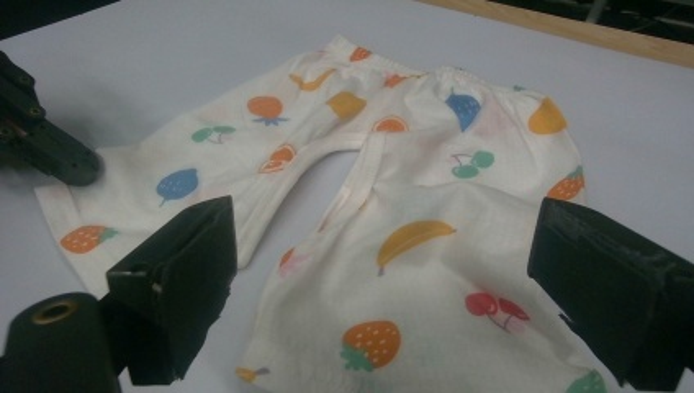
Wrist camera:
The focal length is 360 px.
pixel 316,107 z distance from camera	270mm
closer to viewer pixel 131,169 vs pixel 85,85	pixel 131,169
pixel 59,189 observed depth	236mm
camera proximity pixel 622,120 vs pixel 311,30	pixel 622,120
